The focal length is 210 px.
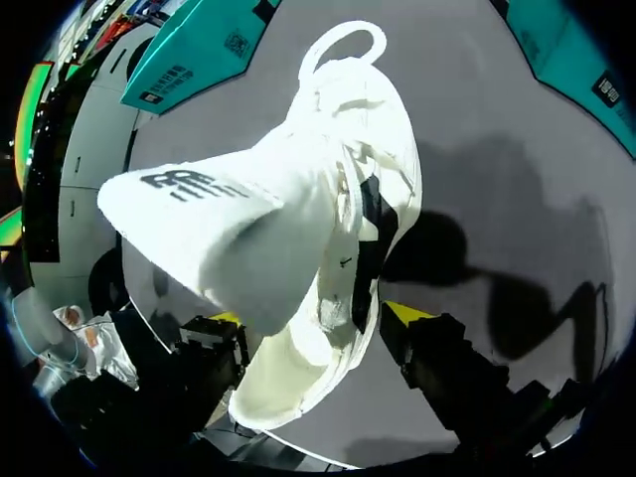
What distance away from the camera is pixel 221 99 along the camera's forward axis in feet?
0.868

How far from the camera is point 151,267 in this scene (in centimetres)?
37.6

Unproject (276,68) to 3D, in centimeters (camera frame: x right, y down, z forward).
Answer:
(-6.3, -21.9, 22.1)

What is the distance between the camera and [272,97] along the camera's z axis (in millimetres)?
222

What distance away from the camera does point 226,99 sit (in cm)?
26.0

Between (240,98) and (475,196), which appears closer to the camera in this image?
(475,196)

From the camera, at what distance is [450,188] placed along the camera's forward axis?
0.491 feet

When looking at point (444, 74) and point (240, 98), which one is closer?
point (444, 74)

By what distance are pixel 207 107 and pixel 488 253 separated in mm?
433

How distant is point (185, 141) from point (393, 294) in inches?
15.90

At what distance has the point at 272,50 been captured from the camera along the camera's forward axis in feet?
0.743

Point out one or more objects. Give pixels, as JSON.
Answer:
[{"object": "tongue", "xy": [200, 213]}]

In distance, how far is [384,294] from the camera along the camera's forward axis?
0.173m

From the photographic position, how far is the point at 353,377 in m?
0.184

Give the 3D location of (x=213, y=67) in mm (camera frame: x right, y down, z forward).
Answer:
(-170, -251, 222)

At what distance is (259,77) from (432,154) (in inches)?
9.83

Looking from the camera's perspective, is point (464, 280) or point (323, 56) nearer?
point (464, 280)

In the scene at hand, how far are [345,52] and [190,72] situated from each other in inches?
9.97
